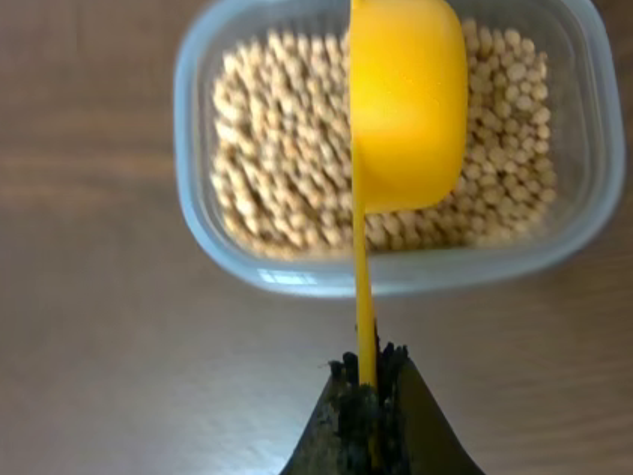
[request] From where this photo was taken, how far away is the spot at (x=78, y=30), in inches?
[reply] 10.8 inches
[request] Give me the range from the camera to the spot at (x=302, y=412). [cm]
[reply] 24.1 centimeters
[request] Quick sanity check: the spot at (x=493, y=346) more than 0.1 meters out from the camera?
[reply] yes
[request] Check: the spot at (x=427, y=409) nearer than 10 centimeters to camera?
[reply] yes
